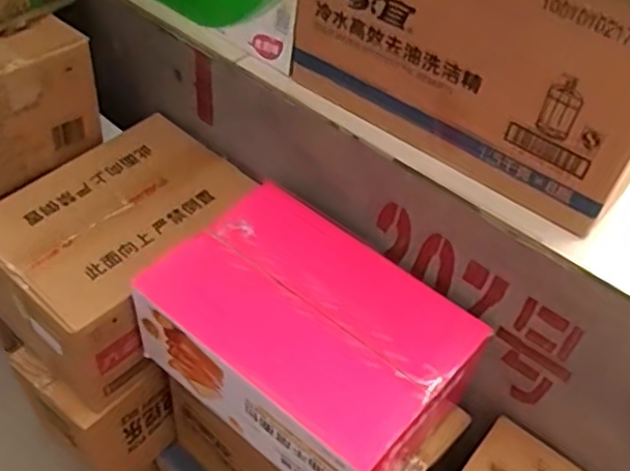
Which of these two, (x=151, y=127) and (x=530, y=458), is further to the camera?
(x=151, y=127)

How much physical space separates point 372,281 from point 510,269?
0.577ft

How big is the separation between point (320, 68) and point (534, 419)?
0.55 metres

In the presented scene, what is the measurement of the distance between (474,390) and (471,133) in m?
0.37

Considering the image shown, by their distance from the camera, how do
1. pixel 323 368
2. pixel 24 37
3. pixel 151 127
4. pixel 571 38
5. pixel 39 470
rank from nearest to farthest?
1. pixel 571 38
2. pixel 323 368
3. pixel 24 37
4. pixel 151 127
5. pixel 39 470

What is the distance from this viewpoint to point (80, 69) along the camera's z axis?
3.372 feet

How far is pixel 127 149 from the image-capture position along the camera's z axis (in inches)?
42.98

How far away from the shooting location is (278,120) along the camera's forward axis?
3.189 feet

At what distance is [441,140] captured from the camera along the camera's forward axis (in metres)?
0.86

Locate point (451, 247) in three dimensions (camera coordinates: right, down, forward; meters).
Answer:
(0.170, 0.016, 0.881)

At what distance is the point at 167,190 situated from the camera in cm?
104.2

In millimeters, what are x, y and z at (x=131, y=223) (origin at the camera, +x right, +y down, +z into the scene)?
(-265, -18, 997)

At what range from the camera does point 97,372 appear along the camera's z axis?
964 millimetres

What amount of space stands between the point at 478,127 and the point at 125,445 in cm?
76.2

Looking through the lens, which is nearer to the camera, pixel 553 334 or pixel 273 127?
pixel 553 334

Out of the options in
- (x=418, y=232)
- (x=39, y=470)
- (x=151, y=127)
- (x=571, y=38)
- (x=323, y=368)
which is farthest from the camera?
(x=39, y=470)

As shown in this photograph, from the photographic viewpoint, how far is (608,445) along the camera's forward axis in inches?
36.86

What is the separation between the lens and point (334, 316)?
864 millimetres

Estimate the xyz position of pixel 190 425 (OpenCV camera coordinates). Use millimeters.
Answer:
(-200, 305, 1104)

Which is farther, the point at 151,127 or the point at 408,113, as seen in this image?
the point at 151,127

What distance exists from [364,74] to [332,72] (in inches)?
2.71

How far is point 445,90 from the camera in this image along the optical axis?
0.81 metres

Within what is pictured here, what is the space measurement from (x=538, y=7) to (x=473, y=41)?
0.09m
